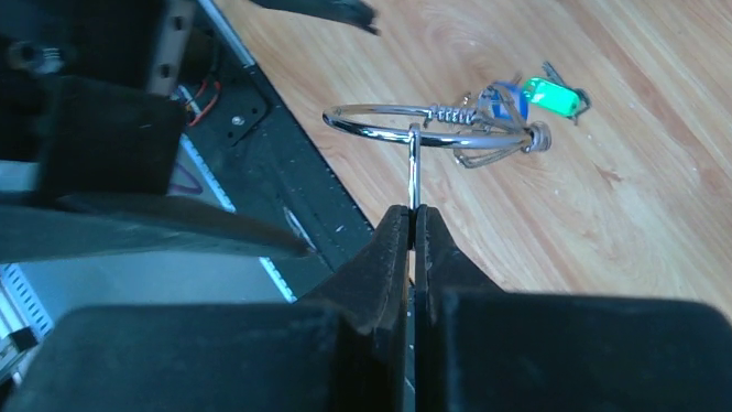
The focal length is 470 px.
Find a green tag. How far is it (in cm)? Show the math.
Position in the image: (554, 97)
Endpoints: (523, 85), (578, 107)
Span in pixels = √((578 − 523)² + (107 − 85)²) = 59 px
Actual span ≈ 4.9 cm
Depth = focal length × actual span / span in pixels = 470 × 4.9 / 59 = 39.0 cm
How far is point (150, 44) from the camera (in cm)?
18.7
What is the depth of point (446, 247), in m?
0.103
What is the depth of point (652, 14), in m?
0.368
